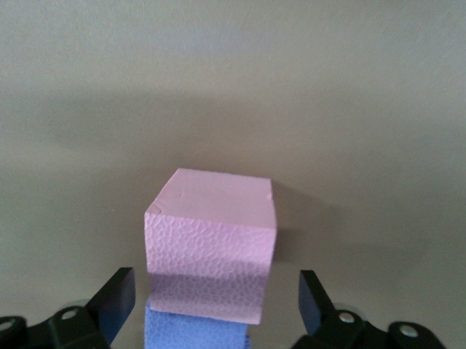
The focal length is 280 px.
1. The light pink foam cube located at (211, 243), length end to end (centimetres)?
Roughly 8 cm at its longest.
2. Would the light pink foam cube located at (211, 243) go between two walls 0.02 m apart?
No
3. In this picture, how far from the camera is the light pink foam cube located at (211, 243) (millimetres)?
That's 123 mm.
